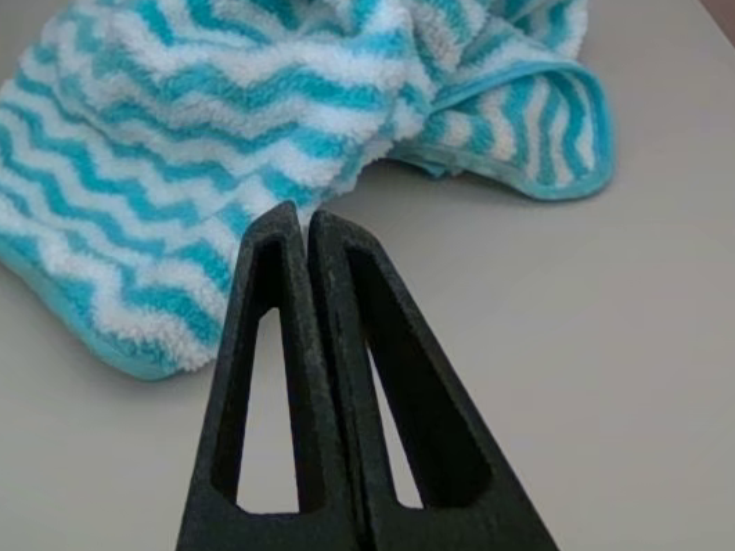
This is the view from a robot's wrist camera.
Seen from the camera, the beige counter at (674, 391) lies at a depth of 0.29 metres.
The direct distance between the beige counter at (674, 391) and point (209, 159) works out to 0.16 metres.
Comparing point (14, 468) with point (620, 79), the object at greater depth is point (620, 79).
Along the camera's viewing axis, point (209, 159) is 0.28 metres out.
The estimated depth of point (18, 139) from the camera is 0.32 metres.
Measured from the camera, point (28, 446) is 0.25 metres away.
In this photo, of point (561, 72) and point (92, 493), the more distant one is point (561, 72).
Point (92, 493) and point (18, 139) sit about 0.14 metres from each other.
